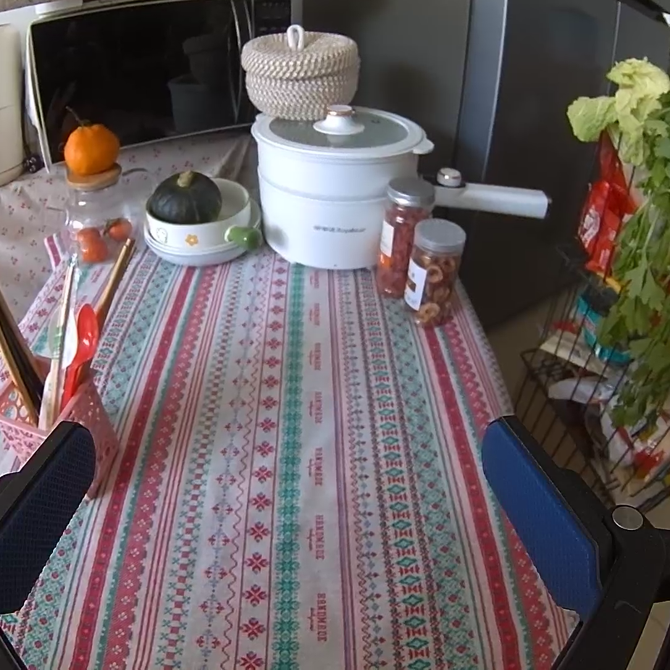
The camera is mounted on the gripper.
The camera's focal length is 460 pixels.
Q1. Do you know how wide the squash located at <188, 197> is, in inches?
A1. 4.0 in

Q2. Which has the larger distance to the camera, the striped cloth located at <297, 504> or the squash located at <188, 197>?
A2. the squash

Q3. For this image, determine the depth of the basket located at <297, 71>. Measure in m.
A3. 0.555 m

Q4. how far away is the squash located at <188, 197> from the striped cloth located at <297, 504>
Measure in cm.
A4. 42.2 cm

